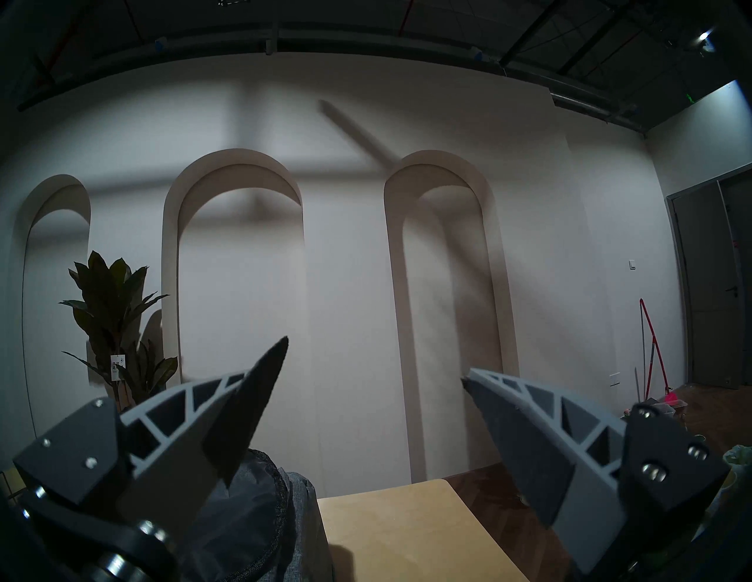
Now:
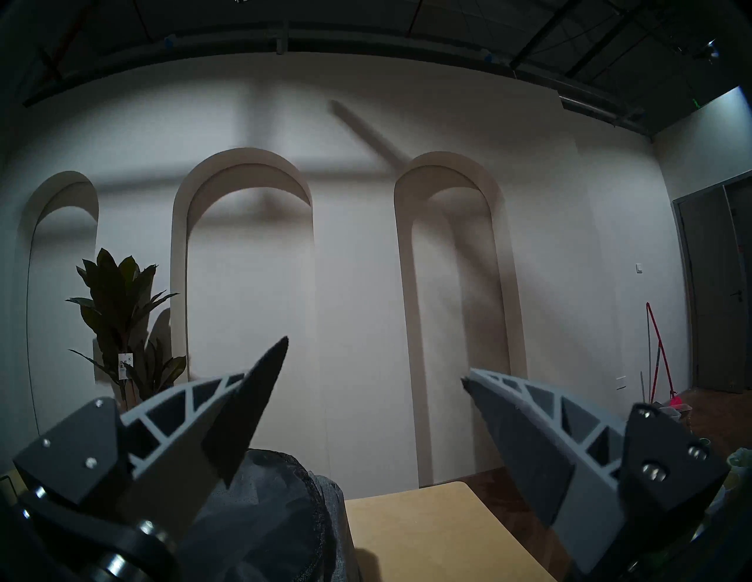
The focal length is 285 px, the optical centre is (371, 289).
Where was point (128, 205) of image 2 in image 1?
[120, 207]
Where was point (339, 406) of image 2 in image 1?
[331, 405]
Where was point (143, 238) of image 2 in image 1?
[134, 240]
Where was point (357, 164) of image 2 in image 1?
[347, 163]
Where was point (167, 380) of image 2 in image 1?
[160, 381]
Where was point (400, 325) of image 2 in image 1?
[391, 324]
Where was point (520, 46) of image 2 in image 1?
[512, 43]
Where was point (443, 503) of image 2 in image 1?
[422, 500]
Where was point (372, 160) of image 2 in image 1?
[361, 159]
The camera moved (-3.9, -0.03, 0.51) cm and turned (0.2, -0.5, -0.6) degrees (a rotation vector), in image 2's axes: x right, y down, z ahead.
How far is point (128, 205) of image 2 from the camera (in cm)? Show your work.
Match in image 1: (120, 207)
Lens distortion: too large to triangulate
Depth by eye ≈ 143.5 cm
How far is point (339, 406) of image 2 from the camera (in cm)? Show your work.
Match in image 1: (331, 405)
Lens distortion: small
With the camera's turn undone = (331, 405) rotated by (-0.2, 0.5, 0.6) degrees = (332, 406)
Disparity in x = 332 - 339 = -7 px, too small to triangulate
Depth by eye ≈ 152.4 cm
